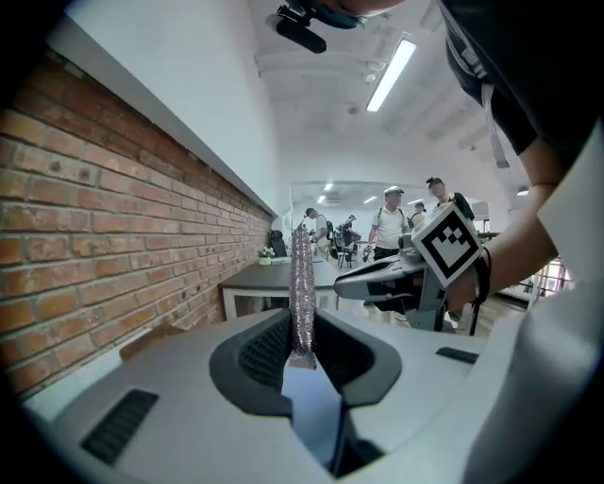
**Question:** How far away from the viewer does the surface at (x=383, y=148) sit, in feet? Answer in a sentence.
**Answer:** The surface at (x=383, y=148) lies at roughly 9.9 ft from the camera.

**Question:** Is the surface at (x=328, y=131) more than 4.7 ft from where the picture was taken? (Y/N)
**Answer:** Y

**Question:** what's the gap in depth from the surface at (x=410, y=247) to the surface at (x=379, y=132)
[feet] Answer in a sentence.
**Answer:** The depth of the surface at (x=379, y=132) exceeds that of the surface at (x=410, y=247) by 8.7 ft.

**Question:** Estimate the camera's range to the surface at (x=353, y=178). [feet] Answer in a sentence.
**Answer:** The surface at (x=353, y=178) sits 10.8 ft from the camera.

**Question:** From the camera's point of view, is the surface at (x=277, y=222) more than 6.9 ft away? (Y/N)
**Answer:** Y

